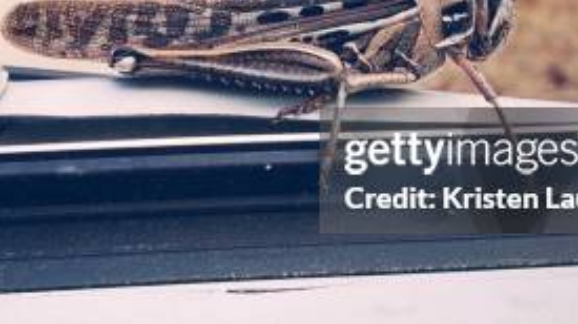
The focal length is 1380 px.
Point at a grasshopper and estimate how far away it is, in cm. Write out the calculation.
Position in the image: (293, 34)
Edges: (7, 38), (511, 26)
Size in the image = √((511 - 7)² + (38 - 26)²) = 504 px
Physical size ≈ 5.4 cm
Depth = focal length × physical size / size in the image = 1380 × 5.4 / 504 = 14.8 cm
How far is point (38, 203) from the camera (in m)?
0.138
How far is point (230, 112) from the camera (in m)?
0.142
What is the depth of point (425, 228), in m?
0.142
